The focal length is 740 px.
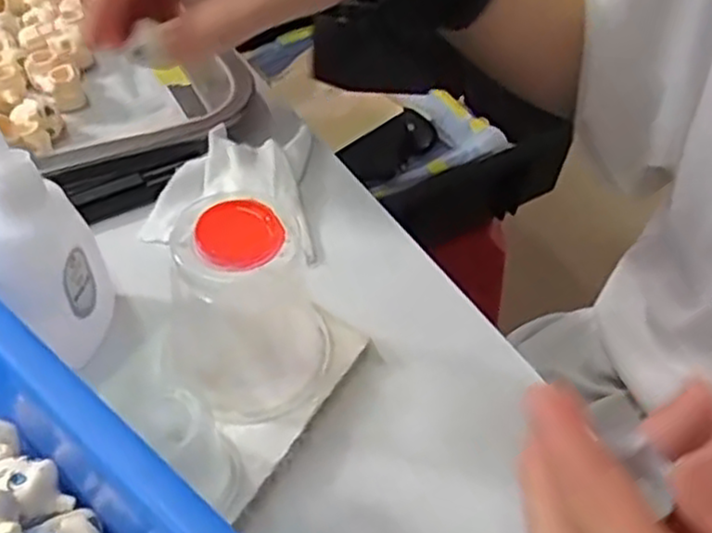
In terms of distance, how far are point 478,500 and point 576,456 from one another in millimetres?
88

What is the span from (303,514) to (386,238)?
0.133m

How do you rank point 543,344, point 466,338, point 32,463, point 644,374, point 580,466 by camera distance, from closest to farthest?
point 580,466, point 32,463, point 466,338, point 644,374, point 543,344

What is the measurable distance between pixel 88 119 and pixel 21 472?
0.697ft

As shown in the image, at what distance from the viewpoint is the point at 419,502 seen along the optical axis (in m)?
0.242

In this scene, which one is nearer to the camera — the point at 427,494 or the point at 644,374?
the point at 427,494

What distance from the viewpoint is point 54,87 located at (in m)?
0.366

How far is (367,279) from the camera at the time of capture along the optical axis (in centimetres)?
31.3

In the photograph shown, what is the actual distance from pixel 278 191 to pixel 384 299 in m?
0.068

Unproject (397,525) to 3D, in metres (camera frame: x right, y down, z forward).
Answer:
(0.013, 0.082, 0.238)

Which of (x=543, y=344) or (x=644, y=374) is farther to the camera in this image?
(x=543, y=344)

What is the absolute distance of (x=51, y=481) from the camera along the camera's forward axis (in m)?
0.216

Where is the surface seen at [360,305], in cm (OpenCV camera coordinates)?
(0.2, 1.6, 30.3)

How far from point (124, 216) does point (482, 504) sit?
0.194 m

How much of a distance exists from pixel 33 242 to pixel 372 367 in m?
0.126

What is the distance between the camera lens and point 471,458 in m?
0.255

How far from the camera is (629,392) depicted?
389mm

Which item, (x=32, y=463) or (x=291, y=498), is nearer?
(x=32, y=463)

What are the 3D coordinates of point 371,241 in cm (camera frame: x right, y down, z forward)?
(0.7, -1.1, 32.8)

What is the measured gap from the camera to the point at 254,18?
0.924 feet

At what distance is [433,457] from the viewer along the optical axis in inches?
10.01

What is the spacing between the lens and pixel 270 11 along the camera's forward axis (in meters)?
0.281

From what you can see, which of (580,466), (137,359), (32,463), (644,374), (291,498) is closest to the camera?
(580,466)
